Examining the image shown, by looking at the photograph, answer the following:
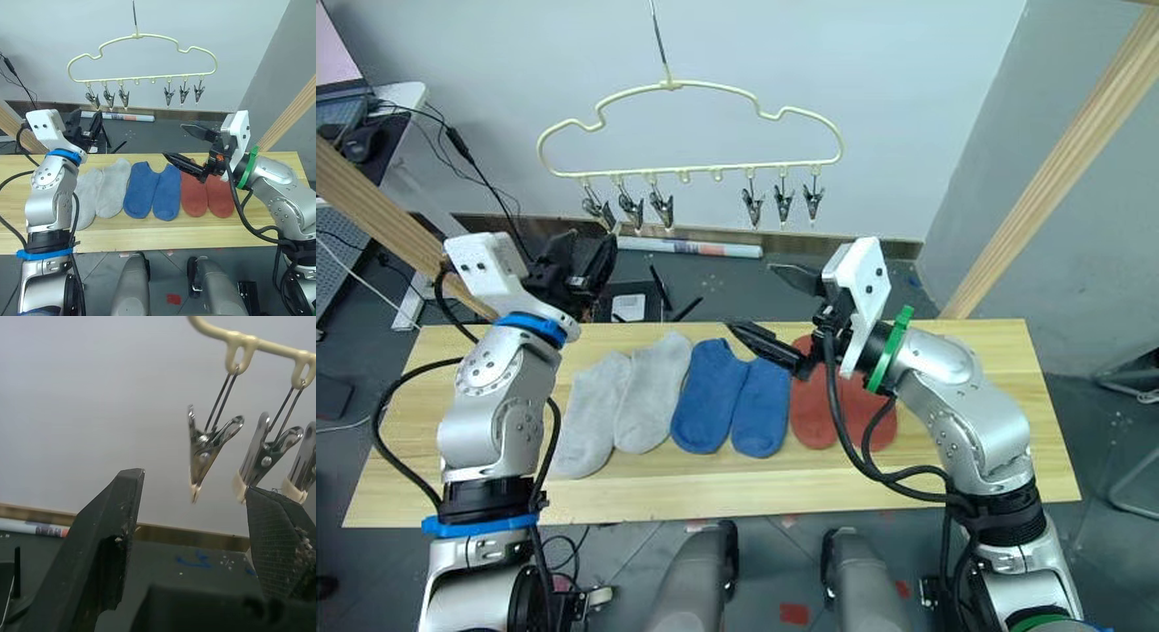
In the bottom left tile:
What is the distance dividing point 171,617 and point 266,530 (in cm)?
4.9

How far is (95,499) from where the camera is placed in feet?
0.262

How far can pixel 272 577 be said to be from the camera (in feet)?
0.246

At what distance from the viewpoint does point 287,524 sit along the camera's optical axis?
7.1cm

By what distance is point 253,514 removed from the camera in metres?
0.097

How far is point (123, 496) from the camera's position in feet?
0.254

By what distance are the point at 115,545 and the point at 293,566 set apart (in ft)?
0.156

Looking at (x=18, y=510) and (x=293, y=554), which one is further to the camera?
(x=18, y=510)

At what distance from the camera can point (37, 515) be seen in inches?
33.12

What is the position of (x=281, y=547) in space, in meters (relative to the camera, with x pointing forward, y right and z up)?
(0.072, 0.036, -0.022)

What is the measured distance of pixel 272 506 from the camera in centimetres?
8.1

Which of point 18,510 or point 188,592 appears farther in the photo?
point 18,510

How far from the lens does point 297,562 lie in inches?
2.56

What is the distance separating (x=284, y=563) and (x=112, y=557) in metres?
0.048

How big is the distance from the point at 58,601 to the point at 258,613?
0.046 meters

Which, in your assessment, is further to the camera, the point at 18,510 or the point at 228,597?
the point at 18,510

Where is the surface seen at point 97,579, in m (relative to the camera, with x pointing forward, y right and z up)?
(0.069, -0.016, -0.028)

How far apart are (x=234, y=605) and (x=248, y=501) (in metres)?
0.058

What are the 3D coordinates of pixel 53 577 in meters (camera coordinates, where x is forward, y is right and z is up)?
(0.067, -0.026, -0.026)

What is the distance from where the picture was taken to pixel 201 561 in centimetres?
79.7

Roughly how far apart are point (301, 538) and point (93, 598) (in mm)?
57
